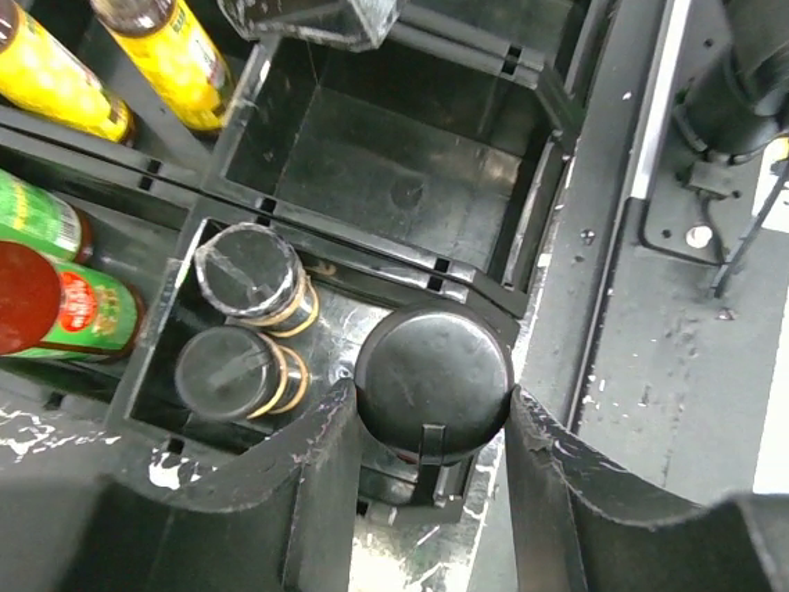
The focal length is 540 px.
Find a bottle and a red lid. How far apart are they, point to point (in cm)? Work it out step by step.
Bottle: at (45, 79), depth: about 26.6 cm
Red lid: at (29, 279), depth: about 23.0 cm
Gap in the image plane: about 10.4 cm
Depth gap = 26.6 - 23.0 = 3.6 cm
Straight-line distance = sqrt(gap in the image plane^2 + depth gap^2) = sqrt(10.4^2 + 3.6^2) = 11.0 cm
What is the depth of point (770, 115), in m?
0.294
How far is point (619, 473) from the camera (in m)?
0.086
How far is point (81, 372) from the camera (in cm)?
31.0
